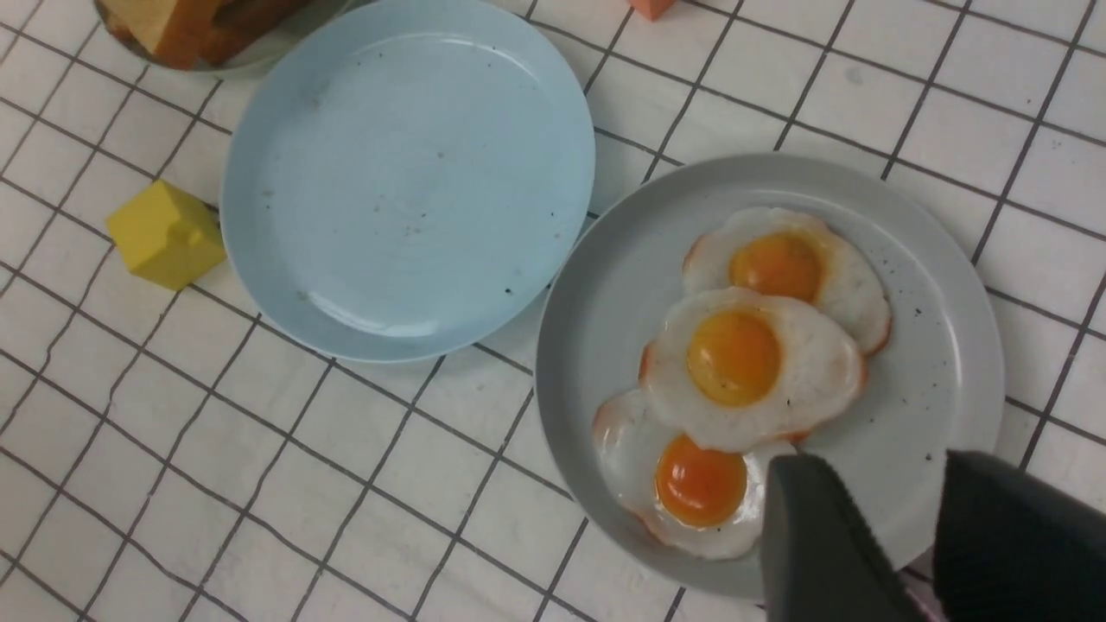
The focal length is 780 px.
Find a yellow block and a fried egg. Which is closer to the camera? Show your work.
Yellow block: pixel (162, 230), depth ~ 37.6 cm
Fried egg: pixel (773, 253), depth ~ 33.6 cm
Depths: 33.6 < 37.6
Closer to the camera: fried egg
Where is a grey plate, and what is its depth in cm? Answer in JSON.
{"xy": [927, 409], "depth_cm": 31.7}
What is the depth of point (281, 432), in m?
0.375
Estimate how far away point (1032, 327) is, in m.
0.320
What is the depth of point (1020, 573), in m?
0.087
